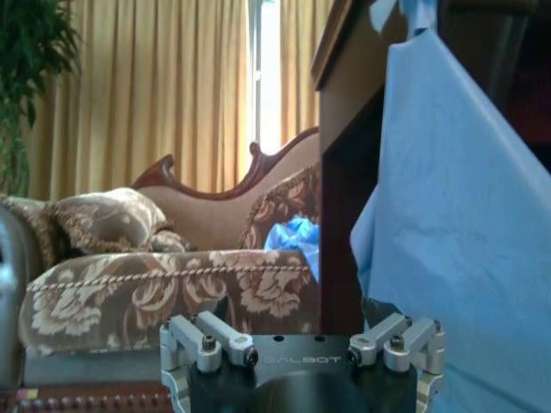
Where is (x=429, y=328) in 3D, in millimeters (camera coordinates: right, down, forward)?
(78, 45, 144)

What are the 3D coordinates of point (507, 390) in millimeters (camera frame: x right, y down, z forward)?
(137, 80, 167)

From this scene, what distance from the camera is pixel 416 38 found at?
0.736ft

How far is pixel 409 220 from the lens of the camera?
0.22 metres

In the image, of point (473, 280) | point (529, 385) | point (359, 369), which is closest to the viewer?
point (359, 369)

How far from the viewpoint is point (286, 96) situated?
2.52 m

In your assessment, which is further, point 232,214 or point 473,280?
point 232,214

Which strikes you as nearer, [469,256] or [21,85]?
[469,256]

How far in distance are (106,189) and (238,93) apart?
129.4 centimetres

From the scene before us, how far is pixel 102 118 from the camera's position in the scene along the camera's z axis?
239.4cm

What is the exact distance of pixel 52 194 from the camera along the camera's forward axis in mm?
2288

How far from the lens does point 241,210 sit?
179.1cm

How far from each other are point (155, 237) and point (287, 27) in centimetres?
191.4

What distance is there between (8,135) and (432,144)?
2464mm

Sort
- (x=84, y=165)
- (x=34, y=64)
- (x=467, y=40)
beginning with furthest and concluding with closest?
(x=84, y=165) > (x=34, y=64) > (x=467, y=40)

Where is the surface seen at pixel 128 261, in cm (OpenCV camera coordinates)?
(-48.3, 12.1, 89.8)

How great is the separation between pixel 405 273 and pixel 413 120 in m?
0.09

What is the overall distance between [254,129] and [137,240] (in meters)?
1.52

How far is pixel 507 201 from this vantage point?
0.17 metres

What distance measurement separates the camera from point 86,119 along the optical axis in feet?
7.80

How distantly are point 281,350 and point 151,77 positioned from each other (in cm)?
271.6

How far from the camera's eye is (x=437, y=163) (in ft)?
0.68

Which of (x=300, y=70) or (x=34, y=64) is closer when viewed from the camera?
(x=34, y=64)
